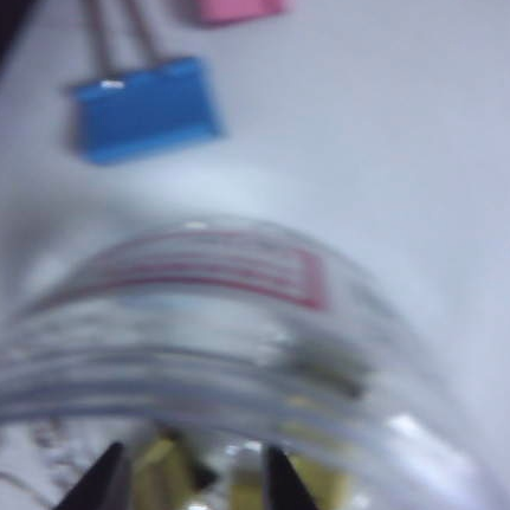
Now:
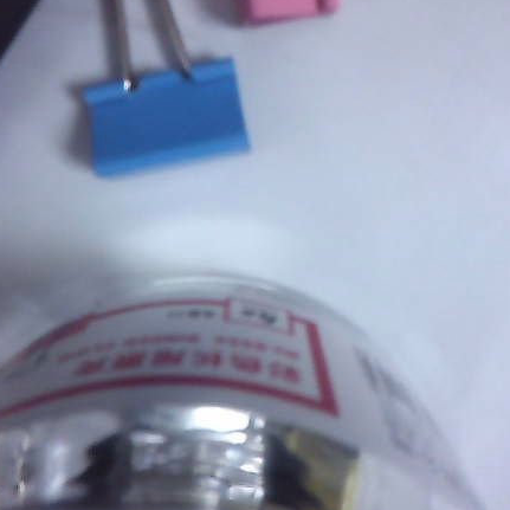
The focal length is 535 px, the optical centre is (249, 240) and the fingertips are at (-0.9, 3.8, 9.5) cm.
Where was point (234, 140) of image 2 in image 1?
[206, 128]
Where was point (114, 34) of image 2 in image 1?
[98, 42]
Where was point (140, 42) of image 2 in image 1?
[120, 46]
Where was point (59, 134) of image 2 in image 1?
[59, 129]
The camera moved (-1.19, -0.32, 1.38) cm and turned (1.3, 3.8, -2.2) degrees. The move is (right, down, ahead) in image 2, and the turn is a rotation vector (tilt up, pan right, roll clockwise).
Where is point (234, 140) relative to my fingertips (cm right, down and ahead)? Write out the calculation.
Match in image 1: (206, 128)
Lens distortion: small
With the camera's turn undone = (206, 128) rotated by (-1.3, -3.8, 2.2) degrees = (174, 138)
Parallax in x = 174 - 234 = -60 px
Pixels from centre = 174 - 249 = -75 px
Depth = (focal length * move right - pixels from centre * move ahead) / parallax = (535 * (-1.19) - (-75) * 1.38) / (-60) = (-636.65 - (-103.5)) / (-60) = -533.15 / (-60) = 8.9 cm
Right of the camera = (x - centre x) * depth / focal length = (234 - 249) * 8.9 / 535 = -0.2 cm
Down from the camera = (y - centre y) * depth / focal length = (140 - 240) * 8.9 / 535 = -1.7 cm
From the fingertips = (right, down, depth) - fingertips = (-0.2, -1.7, 8.9) - (-0.9, 3.8, 9.5) = (0.7, -5.5, -0.6) cm
Between the fingers? no
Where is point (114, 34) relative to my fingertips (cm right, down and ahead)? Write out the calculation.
Match in image 1: (98, 42)
Lens distortion: small
With the camera's turn undone = (98, 42) rotated by (-1.3, -3.8, 2.2) degrees = (68, 45)
Parallax in x = 68 - 114 = -46 px
Pixels from centre = 68 - 249 = -181 px
Depth = (focal length * move right - pixels from centre * move ahead) / parallax = (535 * (-1.19) - (-181) * 1.38) / (-46) = (-636.65 - (-249.78)) / (-46) = -386.87 / (-46) = 8.4 cm
Right of the camera = (x - centre x) * depth / focal length = (114 - 249) * 8.4 / 535 = -2.1 cm
Down from the camera = (y - centre y) * depth / focal length = (34 - 240) * 8.4 / 535 = -3.2 cm
From the fingertips = (right, down, depth) - fingertips = (-2.1, -3.2, 8.4) - (-0.9, 3.8, 9.5) = (-1.2, -7.0, -1.1) cm
Between the fingers? no
